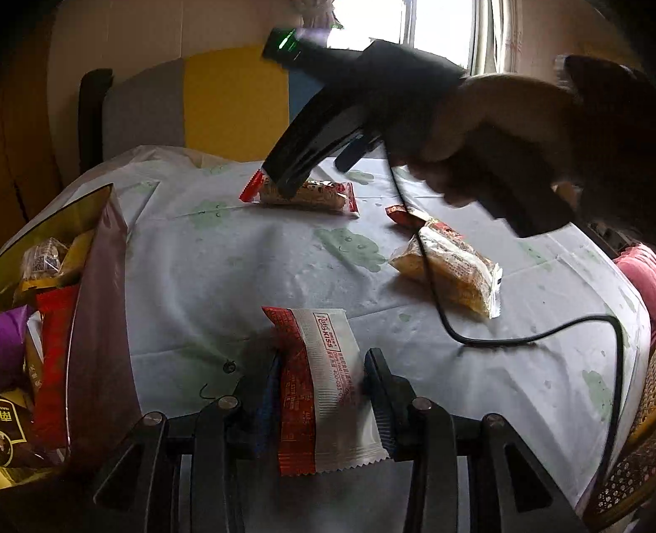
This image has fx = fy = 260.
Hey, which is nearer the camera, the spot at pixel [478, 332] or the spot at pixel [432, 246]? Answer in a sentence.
Looking at the spot at pixel [478, 332] and the spot at pixel [432, 246], the camera sits closer to the spot at pixel [478, 332].
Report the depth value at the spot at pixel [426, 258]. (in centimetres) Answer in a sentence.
Judging by eye, the spot at pixel [426, 258] is 17.3 cm from the camera.
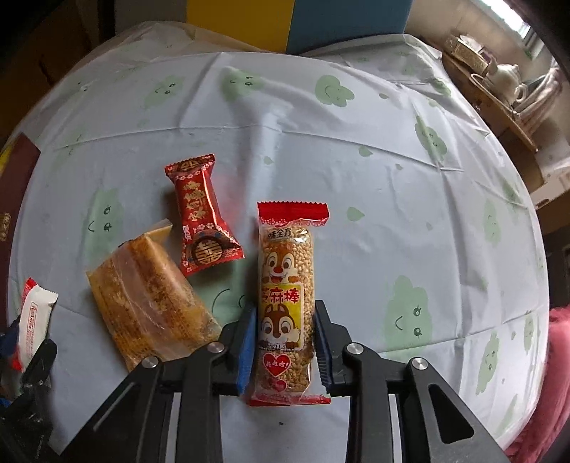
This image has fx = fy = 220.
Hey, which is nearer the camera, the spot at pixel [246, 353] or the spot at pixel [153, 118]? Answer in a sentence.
Looking at the spot at pixel [246, 353] and the spot at pixel [153, 118], the camera sits closer to the spot at pixel [246, 353].
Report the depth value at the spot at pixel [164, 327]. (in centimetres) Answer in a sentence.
Judging by eye, the spot at pixel [164, 327] is 9.5 cm from the camera.
